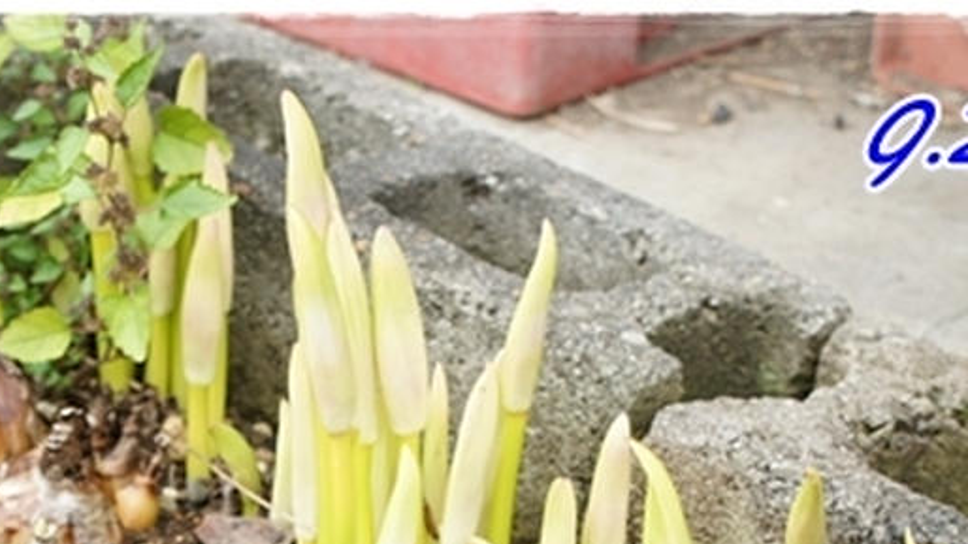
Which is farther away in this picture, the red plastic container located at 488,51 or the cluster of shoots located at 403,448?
Between the red plastic container located at 488,51 and the cluster of shoots located at 403,448, the one lying at greater depth is the red plastic container.
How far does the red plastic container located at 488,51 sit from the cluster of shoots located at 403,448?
The cluster of shoots located at 403,448 and the red plastic container located at 488,51 sit about 60.2 cm from each other.
